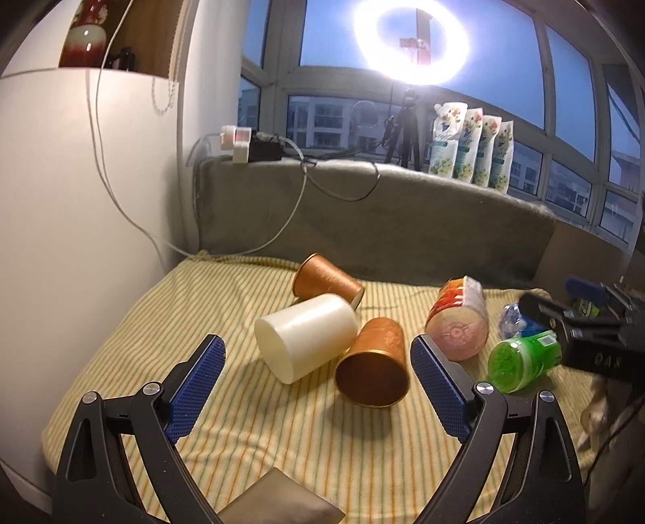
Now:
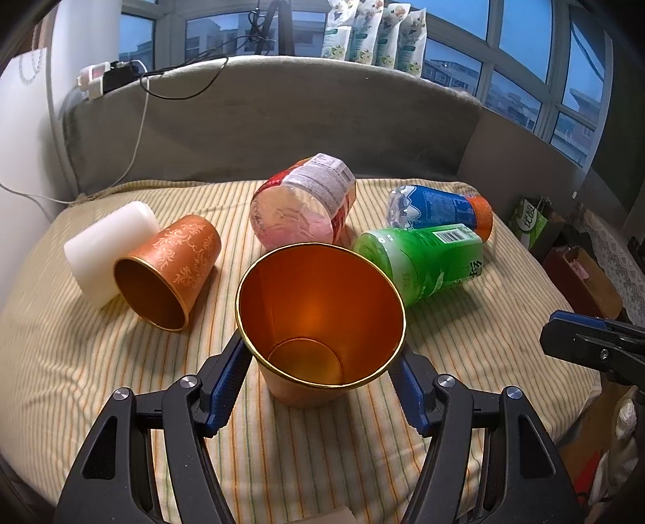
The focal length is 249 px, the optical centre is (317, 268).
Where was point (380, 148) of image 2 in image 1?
[482, 261]
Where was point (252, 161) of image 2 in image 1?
[386, 264]
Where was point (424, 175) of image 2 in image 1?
[511, 282]
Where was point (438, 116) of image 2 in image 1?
[525, 232]
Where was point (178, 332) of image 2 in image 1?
[380, 408]
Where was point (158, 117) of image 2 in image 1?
[308, 205]
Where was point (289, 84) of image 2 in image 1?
[425, 202]
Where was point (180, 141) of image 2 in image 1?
[326, 233]
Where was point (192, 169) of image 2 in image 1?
[332, 261]
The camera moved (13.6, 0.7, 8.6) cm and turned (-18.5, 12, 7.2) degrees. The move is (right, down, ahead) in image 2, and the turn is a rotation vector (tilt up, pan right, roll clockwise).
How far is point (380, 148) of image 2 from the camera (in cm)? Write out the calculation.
Match in image 1: (482, 261)
Lens distortion: too large to triangulate
Depth ≈ 40.7 cm
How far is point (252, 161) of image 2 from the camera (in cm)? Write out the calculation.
Match in image 1: (386, 264)
Lens distortion: too large to triangulate
Depth ≈ 38.4 cm
